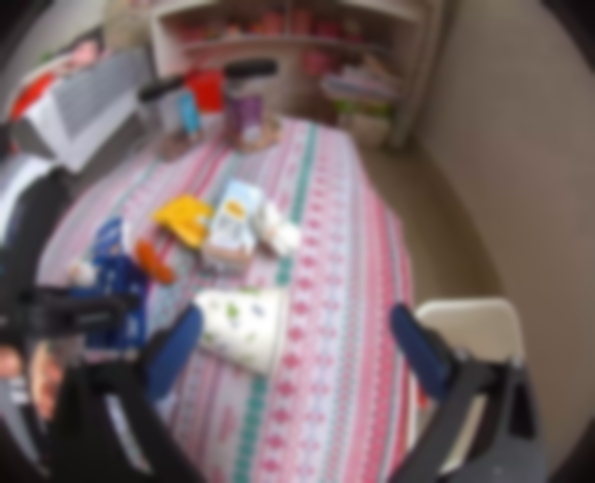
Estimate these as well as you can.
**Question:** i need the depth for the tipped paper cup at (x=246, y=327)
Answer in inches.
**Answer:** 6.6 inches

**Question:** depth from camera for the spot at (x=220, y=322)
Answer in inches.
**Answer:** 6.7 inches

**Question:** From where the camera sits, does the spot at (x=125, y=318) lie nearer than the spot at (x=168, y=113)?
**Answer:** yes

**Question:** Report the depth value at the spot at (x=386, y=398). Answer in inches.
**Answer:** 6.8 inches

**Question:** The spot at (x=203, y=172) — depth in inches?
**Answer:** 14.0 inches

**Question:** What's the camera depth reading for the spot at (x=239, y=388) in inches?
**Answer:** 7.0 inches

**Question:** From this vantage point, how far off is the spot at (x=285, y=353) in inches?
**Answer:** 8.0 inches

